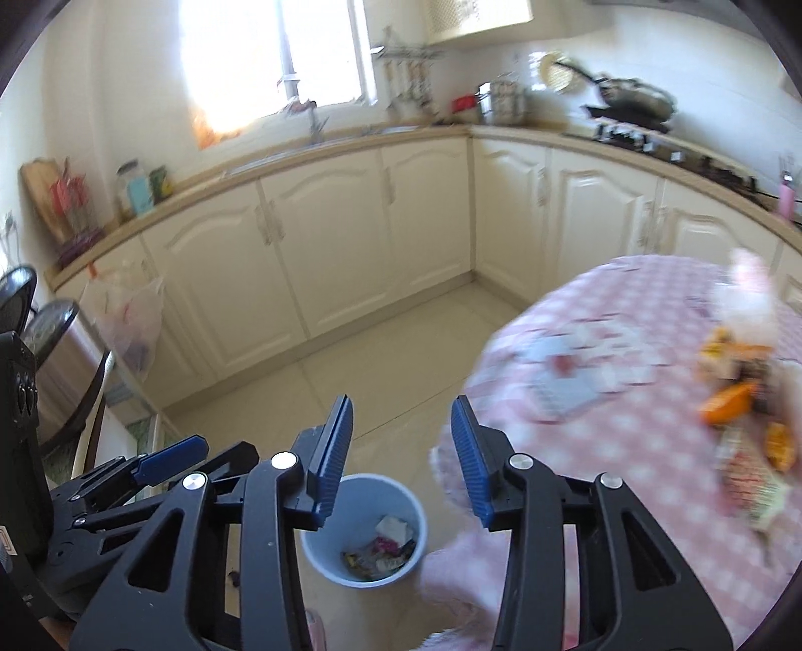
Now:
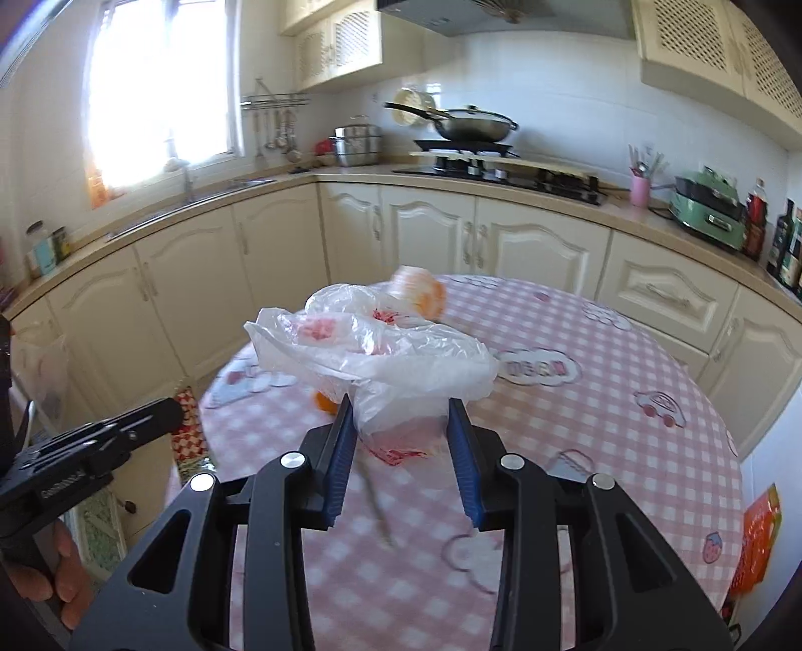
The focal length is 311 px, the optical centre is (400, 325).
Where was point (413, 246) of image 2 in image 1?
[582, 219]
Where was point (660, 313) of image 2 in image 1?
out of view
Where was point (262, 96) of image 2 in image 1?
[392, 44]
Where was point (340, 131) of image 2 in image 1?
[486, 87]
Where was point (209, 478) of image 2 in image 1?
on the gripper
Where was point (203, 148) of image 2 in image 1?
[330, 92]
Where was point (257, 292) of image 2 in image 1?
[398, 248]
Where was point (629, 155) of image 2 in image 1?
[778, 162]
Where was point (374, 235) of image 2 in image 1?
[537, 201]
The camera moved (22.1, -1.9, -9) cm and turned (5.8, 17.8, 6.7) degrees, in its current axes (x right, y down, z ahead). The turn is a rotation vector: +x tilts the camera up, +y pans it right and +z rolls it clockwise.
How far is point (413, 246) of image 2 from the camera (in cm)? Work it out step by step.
Match in image 1: (582, 219)
Lens distortion: too large to triangulate
Estimated depth ≈ 110.4 cm
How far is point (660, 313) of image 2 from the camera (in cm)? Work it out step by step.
Match in image 1: out of view, so can't triangulate
Estimated depth ≈ 60.2 cm
